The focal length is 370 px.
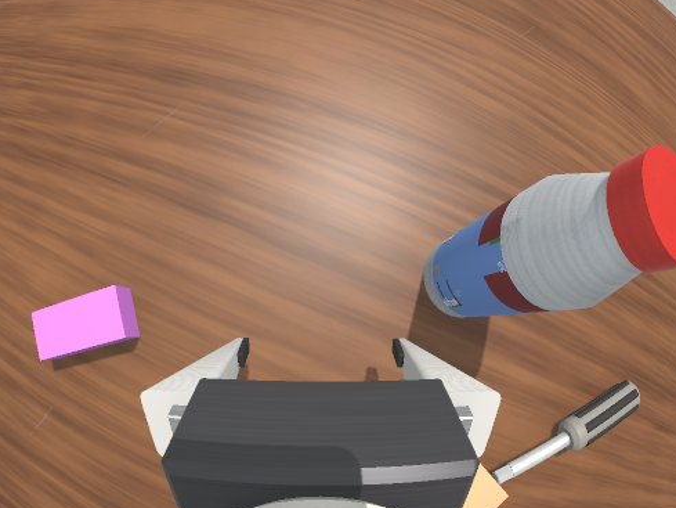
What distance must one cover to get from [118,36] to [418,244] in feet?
0.857

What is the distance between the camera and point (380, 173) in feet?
0.682

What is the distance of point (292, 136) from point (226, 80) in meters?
0.060

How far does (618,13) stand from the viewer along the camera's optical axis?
283 mm

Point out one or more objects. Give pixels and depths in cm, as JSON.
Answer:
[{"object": "screwdriver", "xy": [579, 428], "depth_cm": 17.0}, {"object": "block", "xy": [86, 323], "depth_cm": 15.9}, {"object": "bottle", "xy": [571, 240], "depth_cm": 8.7}]

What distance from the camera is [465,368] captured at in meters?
0.191

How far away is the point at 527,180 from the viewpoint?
218 mm

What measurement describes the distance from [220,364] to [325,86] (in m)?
0.175

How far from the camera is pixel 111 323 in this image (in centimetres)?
16.1

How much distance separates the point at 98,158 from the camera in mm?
195

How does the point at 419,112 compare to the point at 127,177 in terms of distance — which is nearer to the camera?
the point at 127,177

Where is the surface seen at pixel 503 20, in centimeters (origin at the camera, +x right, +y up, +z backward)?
(13.8, 19.6, -24.8)

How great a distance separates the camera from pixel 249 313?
0.612ft

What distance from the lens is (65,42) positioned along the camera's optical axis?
8.31 inches

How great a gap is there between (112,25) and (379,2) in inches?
8.02

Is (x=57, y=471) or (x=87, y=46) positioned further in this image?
(x=87, y=46)

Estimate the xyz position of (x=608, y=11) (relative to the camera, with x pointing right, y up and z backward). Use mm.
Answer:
(302, 277, -279)

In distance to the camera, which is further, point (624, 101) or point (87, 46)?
point (624, 101)
